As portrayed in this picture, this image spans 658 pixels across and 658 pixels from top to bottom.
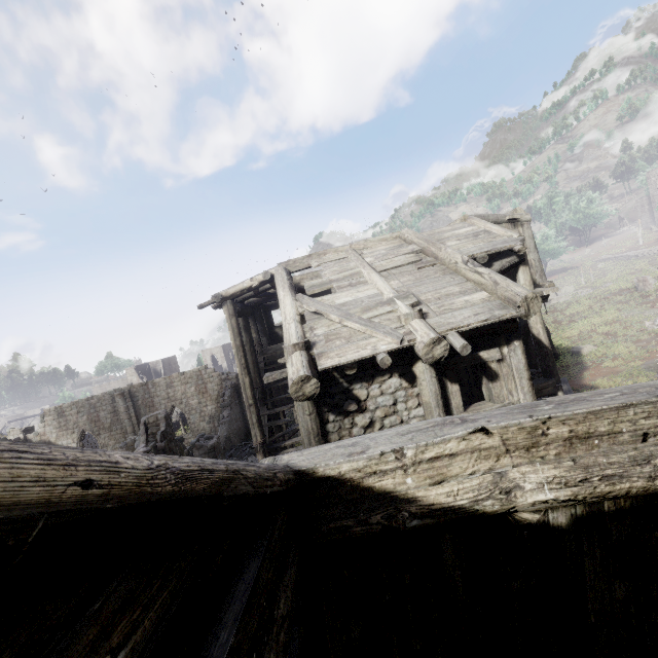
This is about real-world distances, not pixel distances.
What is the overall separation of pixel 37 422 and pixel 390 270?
7348 cm

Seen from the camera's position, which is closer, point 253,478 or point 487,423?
point 253,478

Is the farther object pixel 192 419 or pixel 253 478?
pixel 192 419

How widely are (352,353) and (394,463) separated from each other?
147 inches

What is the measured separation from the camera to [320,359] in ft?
21.2

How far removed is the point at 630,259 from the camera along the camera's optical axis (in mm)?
51188

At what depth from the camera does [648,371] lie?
15.3m

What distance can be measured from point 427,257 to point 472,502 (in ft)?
26.9

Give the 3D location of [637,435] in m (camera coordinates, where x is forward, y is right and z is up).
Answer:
(2.65, 2.49, -0.86)

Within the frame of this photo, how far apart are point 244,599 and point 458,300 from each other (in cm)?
695

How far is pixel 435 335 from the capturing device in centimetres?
612

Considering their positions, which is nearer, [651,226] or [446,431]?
[446,431]

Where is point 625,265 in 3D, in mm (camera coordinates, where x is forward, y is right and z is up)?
(46906, 42289, 9015)

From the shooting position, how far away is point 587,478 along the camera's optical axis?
2623 mm

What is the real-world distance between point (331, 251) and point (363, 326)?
529 cm

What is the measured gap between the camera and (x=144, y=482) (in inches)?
46.6

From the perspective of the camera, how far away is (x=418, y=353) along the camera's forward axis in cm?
625

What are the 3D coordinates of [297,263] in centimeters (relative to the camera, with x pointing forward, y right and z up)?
(1142, -109, 227)

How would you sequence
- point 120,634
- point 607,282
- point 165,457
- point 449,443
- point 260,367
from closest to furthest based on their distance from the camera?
point 120,634 → point 165,457 → point 449,443 → point 260,367 → point 607,282

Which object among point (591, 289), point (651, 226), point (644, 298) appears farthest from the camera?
point (651, 226)

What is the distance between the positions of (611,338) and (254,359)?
23.1 meters

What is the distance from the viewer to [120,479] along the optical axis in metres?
1.09

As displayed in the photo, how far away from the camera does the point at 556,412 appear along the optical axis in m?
2.68
